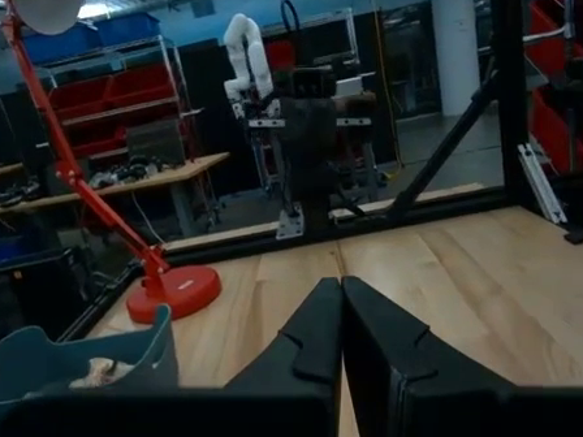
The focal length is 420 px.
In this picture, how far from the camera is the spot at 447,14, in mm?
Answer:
That's 4487 millimetres.
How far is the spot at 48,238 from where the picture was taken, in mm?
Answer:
Estimated at 3114 millimetres.
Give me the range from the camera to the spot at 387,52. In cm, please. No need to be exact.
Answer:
It's roughly 453 centimetres from the lens.
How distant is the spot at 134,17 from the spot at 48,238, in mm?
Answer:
About 1952 millimetres apart.
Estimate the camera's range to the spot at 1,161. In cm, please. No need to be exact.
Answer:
Roughly 368 centimetres from the viewpoint.
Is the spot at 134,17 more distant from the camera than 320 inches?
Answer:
No
